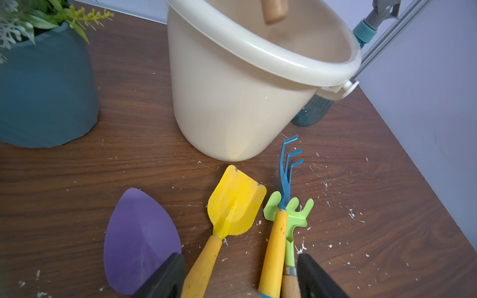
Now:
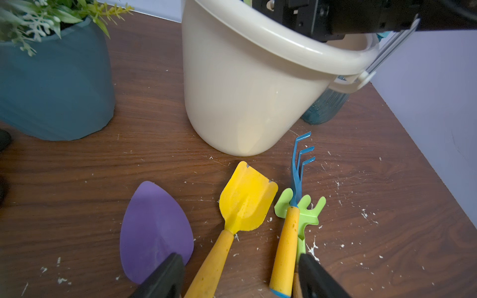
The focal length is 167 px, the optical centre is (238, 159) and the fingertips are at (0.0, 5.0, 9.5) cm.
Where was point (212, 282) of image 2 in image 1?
[199, 289]
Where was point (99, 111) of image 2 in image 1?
[81, 117]
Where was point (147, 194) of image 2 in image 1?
[132, 201]
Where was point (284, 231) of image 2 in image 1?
[272, 234]
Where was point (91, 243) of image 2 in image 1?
[73, 254]
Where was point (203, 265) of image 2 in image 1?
[191, 272]
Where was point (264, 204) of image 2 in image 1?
[253, 208]
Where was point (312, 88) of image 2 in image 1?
[298, 97]
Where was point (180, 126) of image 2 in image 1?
[168, 130]
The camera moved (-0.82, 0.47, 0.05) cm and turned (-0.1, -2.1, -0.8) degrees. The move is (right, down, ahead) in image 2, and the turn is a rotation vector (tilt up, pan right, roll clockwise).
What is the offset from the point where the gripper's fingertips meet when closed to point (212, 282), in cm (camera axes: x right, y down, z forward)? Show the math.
Same point in image 1: (199, 289)
Lens distortion: small
Corrected for the turn = (199, 289) rotated by (0.1, 2.1, 0.8) degrees = (204, 287)
Parallax in x = 204 − 212 = -8 px, too small to triangulate
Depth by eye ≈ 16.1 cm
Right of the camera ≈ -2.5 cm
Down from the camera ≈ 11.0 cm
From the fingertips = (right, down, depth) − fingertips = (-2.5, 11.0, 16.1) − (0.0, 5.0, 9.5) = (-2.5, 6.0, 6.6) cm
Is that point where the fingertips would close? no
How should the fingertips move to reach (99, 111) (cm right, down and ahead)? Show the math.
Same point in image 1: (81, 117)
Lens distortion: small
Corrected for the turn = (81, 117) rotated by (0.1, 2.1, 0.8) degrees = (93, 116)
Parallax in x = 93 − 99 = -6 px, too small to triangulate
Depth by eye ≈ 20.4 cm
Right of the camera ≈ -17.0 cm
Down from the camera ≈ -5.6 cm
From the fingertips = (right, down, depth) − fingertips = (-17.0, -5.6, 20.4) − (0.0, 5.0, 9.5) = (-17.0, -10.6, 10.9) cm
Is that point where the fingertips would close? no
